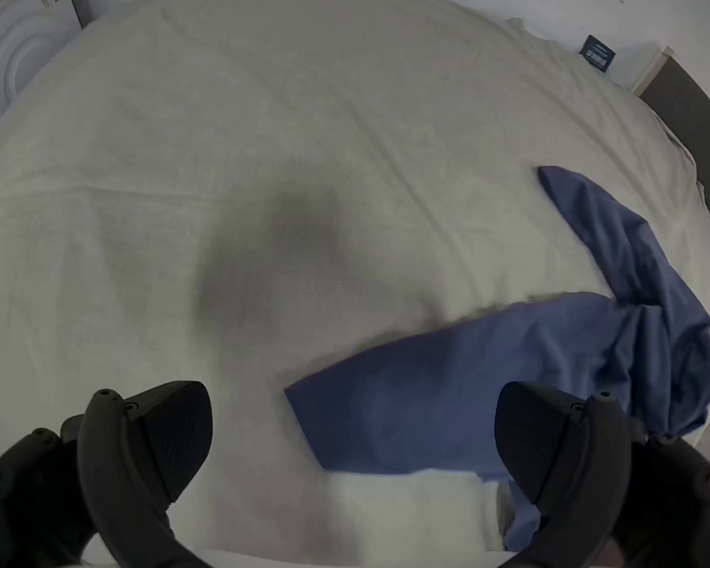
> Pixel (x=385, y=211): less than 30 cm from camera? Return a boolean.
true
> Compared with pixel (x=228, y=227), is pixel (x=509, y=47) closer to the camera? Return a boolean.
false
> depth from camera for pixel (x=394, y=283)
17.6 cm
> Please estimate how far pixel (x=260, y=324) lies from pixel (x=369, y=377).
7.0 cm
